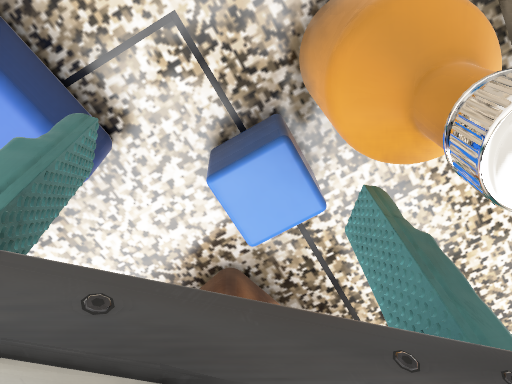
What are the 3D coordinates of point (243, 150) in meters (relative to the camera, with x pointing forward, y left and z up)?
(0.235, 0.007, 0.022)

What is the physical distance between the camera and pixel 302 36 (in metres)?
0.25

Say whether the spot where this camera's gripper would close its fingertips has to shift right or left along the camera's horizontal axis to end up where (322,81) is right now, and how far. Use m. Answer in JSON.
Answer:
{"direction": "right", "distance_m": 0.038}

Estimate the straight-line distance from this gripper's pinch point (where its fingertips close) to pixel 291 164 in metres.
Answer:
0.05

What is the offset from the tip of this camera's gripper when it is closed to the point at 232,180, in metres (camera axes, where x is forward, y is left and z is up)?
(0.044, 0.001, 0.000)

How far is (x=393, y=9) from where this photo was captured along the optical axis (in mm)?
157

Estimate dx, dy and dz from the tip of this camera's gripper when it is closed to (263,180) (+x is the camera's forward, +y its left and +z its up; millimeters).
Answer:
(45, -15, 0)

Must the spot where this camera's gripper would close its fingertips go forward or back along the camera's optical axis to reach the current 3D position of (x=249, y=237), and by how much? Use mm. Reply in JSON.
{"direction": "forward", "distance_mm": 58}

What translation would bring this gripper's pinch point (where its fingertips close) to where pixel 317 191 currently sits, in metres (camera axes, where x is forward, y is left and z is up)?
(0.050, -0.044, -0.006)

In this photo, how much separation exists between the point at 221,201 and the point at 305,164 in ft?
0.16

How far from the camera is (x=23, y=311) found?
61 mm

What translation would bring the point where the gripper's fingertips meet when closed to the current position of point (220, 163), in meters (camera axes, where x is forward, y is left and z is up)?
(0.052, 0.008, 0.010)

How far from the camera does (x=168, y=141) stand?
27.1 centimetres

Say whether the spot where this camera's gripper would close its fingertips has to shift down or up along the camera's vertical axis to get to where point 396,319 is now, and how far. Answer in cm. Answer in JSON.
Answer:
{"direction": "down", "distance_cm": 4.5}

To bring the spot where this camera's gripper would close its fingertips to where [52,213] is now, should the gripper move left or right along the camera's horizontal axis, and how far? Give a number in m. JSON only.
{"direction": "left", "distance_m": 0.053}

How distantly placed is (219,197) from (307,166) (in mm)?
52

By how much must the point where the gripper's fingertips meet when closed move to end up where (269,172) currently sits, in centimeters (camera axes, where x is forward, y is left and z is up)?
(4.3, -1.8, 0.4)

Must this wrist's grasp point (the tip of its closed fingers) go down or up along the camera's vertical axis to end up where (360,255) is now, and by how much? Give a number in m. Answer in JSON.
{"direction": "down", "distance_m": 0.031}

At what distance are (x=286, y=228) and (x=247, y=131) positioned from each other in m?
0.06

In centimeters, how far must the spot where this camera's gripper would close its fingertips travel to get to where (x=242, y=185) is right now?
4.5
